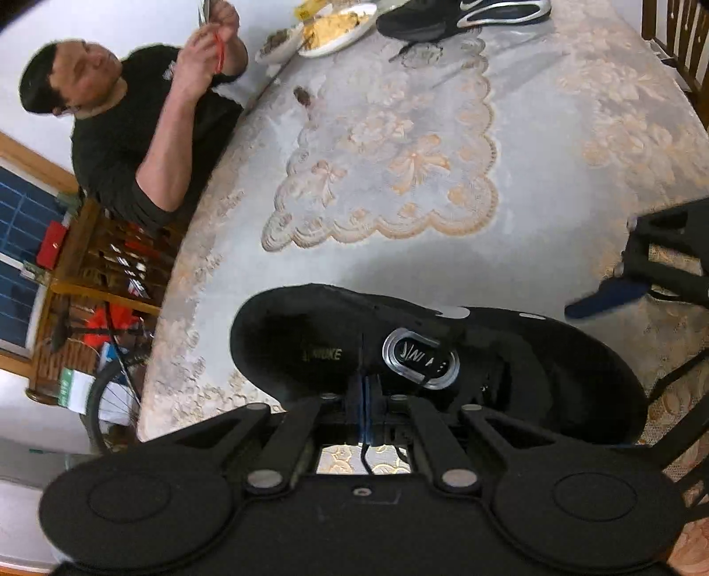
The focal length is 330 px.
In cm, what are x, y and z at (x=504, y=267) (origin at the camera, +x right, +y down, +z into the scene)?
(10.7, -2.4, 23.4)

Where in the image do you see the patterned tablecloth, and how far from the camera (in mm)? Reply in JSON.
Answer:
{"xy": [399, 155], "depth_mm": 330}

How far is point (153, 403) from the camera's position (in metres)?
0.42

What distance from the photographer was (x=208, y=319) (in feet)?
1.32

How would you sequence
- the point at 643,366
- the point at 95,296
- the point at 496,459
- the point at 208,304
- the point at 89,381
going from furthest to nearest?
1. the point at 89,381
2. the point at 95,296
3. the point at 208,304
4. the point at 643,366
5. the point at 496,459

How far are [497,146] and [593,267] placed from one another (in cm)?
14.8

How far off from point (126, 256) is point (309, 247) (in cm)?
115.7

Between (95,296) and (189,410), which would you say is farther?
(95,296)

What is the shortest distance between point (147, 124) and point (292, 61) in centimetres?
35.7

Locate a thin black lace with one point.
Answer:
[362, 354]

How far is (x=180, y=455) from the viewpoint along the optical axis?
0.198 ft

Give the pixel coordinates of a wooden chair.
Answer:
(678, 44)

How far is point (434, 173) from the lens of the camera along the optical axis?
297 millimetres

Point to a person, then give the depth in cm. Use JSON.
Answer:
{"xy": [132, 132], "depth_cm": 48.3}

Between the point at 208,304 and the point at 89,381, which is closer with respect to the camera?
the point at 208,304

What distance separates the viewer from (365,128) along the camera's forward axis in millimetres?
375

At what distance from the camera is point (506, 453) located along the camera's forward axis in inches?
2.50

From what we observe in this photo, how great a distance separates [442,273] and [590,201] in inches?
5.54

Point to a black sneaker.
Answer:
(443, 354)

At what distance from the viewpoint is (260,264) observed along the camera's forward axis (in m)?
0.38

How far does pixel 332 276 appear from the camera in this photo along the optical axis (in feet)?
1.04

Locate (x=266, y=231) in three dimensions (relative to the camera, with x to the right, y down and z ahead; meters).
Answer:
(-0.123, -0.086, 0.399)
